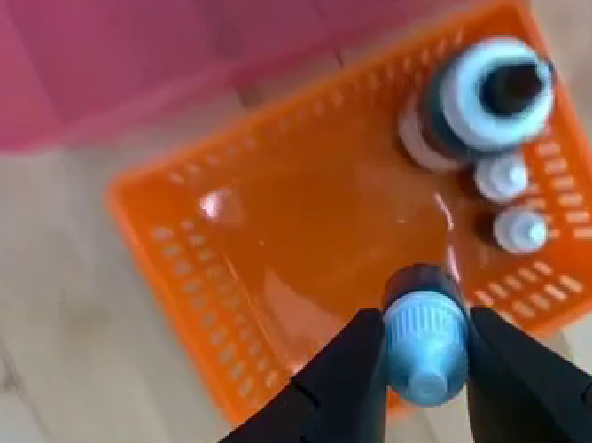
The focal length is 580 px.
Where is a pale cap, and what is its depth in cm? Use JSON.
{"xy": [424, 348], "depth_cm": 9.4}
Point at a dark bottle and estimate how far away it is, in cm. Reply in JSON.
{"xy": [477, 103], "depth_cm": 15.2}
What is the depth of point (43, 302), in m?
0.24
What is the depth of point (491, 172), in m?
0.21
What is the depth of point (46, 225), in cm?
23.5
